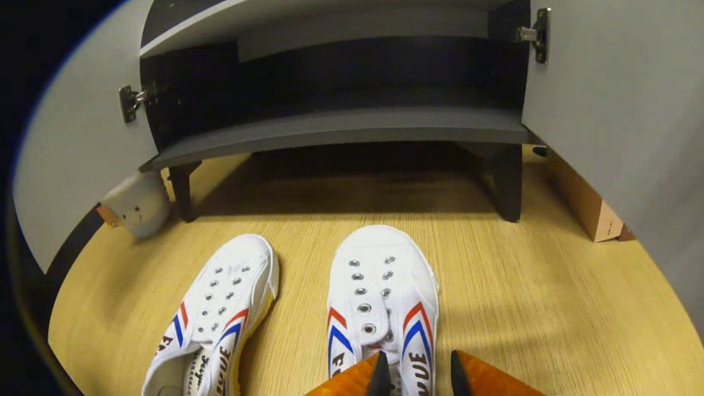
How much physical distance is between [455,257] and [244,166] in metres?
0.46

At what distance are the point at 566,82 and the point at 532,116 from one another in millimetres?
68

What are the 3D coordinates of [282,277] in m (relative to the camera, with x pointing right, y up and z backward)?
(-0.074, -0.088, -0.263)

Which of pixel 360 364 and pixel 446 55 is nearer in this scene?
pixel 360 364

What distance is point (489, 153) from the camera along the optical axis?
27.1cm

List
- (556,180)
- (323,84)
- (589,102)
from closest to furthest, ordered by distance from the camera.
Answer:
1. (589,102)
2. (556,180)
3. (323,84)

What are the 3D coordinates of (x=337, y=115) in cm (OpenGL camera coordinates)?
(-2.0, 11.0, -30.9)

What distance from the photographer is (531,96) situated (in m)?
0.19

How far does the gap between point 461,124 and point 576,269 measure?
0.21 m

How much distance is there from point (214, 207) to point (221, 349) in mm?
309

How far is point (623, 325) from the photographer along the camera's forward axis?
127mm

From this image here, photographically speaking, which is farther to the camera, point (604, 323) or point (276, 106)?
point (276, 106)

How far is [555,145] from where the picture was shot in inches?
6.37

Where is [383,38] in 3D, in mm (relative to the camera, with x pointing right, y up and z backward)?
(36, 336, -423)

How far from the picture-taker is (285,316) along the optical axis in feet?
0.72

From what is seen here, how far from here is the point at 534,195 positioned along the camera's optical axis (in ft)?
1.05

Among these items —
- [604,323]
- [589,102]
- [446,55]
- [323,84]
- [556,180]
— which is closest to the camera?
[589,102]

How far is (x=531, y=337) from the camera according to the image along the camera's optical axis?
6.15 inches

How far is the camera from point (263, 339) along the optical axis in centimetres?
20.0

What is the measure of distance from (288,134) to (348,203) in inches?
5.34

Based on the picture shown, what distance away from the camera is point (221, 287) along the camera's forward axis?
21.1 centimetres

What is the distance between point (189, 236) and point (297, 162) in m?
0.25

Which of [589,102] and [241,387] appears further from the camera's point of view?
[241,387]
